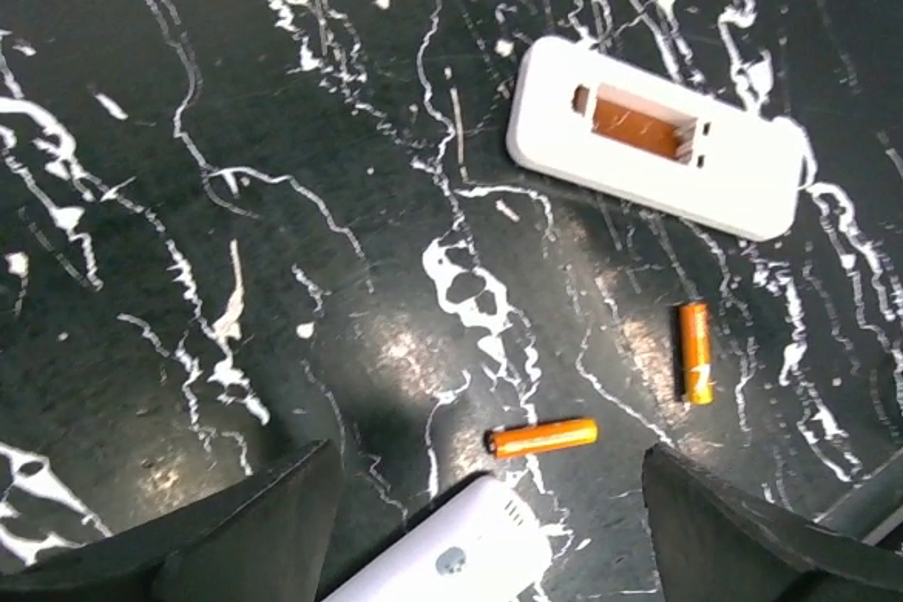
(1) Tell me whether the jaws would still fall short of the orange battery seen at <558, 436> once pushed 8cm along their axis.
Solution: No.
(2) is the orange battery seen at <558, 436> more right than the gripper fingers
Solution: Yes.
